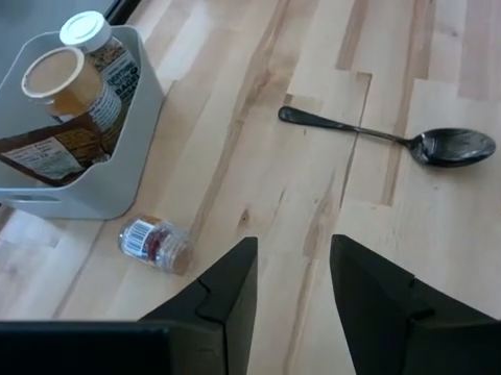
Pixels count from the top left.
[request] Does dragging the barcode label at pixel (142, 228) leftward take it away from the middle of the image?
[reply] yes
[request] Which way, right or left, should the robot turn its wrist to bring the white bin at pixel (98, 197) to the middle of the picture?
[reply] left
